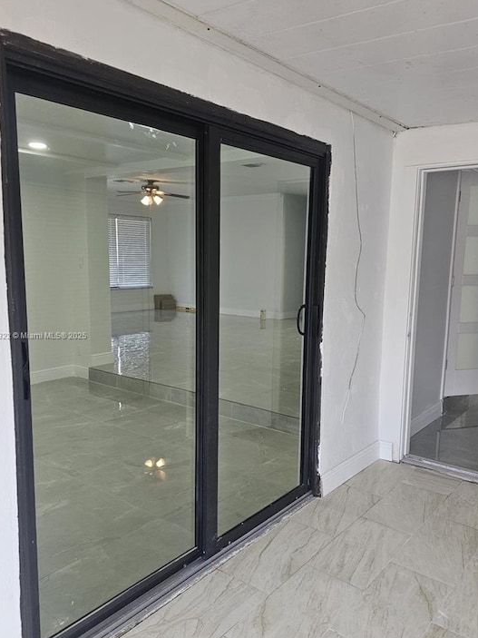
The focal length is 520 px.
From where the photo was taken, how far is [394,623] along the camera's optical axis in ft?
6.32

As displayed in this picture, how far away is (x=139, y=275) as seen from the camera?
282 centimetres

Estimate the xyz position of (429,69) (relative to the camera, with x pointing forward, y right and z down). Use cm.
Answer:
(219, 80, -105)

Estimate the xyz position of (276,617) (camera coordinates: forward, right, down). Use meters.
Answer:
(1.97, 0.14, 1.16)

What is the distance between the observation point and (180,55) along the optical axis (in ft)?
6.30

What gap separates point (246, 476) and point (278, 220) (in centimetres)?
168

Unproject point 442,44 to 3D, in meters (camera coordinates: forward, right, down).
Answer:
(1.92, 0.75, -1.01)

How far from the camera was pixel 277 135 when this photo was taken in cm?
243

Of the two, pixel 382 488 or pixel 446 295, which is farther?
pixel 446 295

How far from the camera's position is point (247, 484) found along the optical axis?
2.88 m

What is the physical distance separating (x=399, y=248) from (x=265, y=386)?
1.28m

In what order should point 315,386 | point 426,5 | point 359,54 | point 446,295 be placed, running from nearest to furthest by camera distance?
point 426,5 → point 359,54 → point 315,386 → point 446,295

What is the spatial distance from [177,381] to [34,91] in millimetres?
1640

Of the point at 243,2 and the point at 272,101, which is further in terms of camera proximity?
the point at 272,101

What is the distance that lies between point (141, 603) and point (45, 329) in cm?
116

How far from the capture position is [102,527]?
8.35 ft

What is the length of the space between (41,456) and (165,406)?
35.8 inches

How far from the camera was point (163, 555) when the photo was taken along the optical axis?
2.33m

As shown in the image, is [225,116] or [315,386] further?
[315,386]

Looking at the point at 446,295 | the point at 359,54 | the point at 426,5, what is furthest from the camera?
the point at 446,295

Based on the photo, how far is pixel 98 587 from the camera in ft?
6.98

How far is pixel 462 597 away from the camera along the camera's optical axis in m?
2.08

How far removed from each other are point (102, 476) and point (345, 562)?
138 centimetres
